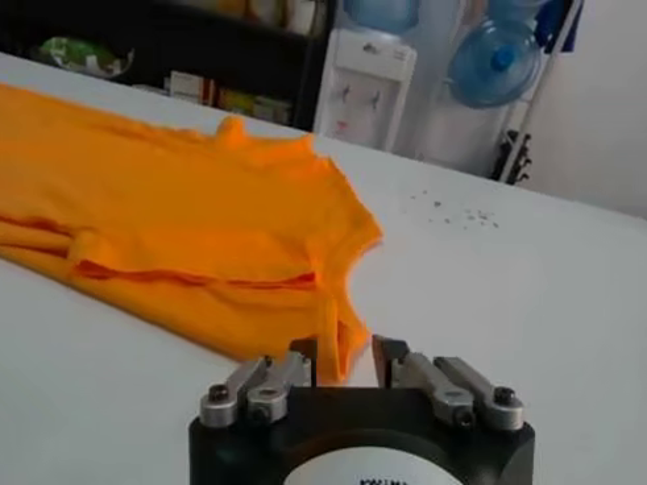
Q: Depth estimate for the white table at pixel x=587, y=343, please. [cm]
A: Estimated at 32.3 cm.
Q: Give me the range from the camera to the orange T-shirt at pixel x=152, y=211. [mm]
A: Maybe 362 mm.
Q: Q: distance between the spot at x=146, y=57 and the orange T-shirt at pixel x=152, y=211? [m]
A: About 1.835 m apart.
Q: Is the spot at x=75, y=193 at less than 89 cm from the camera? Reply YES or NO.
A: YES.
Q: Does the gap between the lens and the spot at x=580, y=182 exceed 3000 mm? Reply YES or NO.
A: NO.
